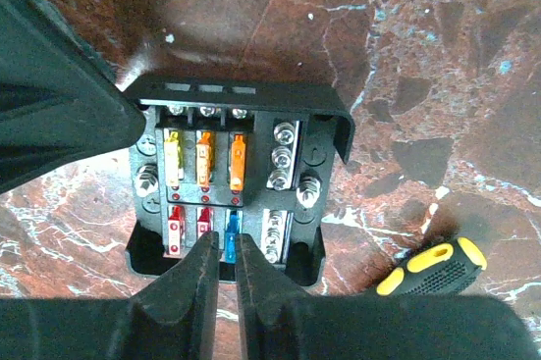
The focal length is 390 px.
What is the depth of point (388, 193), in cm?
18.3
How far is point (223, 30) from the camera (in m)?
0.15
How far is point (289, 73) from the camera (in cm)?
15.6
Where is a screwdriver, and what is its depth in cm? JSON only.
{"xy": [428, 268], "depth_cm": 18.2}
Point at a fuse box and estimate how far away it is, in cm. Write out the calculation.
Position in the image: (251, 184)
Edge pixels: (131, 174), (328, 187)
Size in the image = sqrt((328 - 131)^2 + (187 - 174)^2) = 197 px
True size: about 8.6 cm
Depth = focal length * true size / size in the image = 390 * 8.6 / 197 = 17.0 cm
